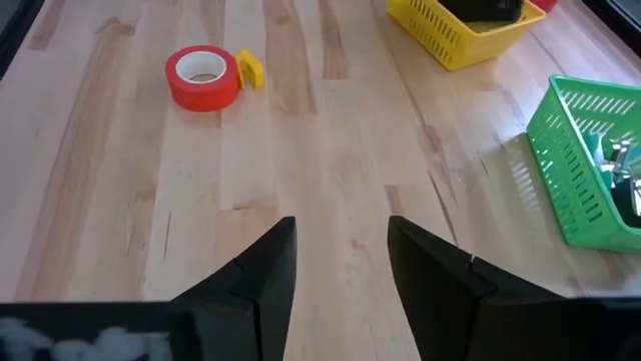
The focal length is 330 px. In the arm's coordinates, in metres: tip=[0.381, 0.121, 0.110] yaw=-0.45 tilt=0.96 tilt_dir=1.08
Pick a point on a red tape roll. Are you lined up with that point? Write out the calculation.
Red tape roll: at (203, 95)
Going straight down, the gripper lands at: (323, 315)
Gap right in the picture ≈ -0.103 m
Gap up in the picture ≈ 0.167 m
Picture right, in the arm's axes = (cos(yaw), sin(yaw)) = (cos(-0.45), sin(-0.45)) = (0.900, -0.435)
Picture up, in the arm's axes = (-sin(yaw), cos(yaw)) = (0.435, 0.900)
Move = gap right × picture right + gap up × picture up = -0.103 × (0.900, -0.435) + 0.167 × (0.435, 0.900) = (-0.020, 0.195) m
New position = tip + move = (0.381, 0.121) + (-0.020, 0.195) = (0.361, 0.316) m
Length of the move = √((-0.020)² + 0.195²) = 0.196 m
Lined up (within 0.02 m)? 0.196 ≥ 0.02, so no
